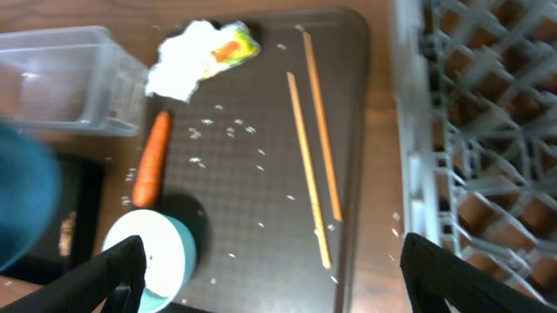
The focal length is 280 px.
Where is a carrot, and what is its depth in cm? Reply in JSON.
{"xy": [150, 161], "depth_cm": 38.3}
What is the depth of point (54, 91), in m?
0.492
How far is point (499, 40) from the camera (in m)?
0.300
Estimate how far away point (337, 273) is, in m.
0.313
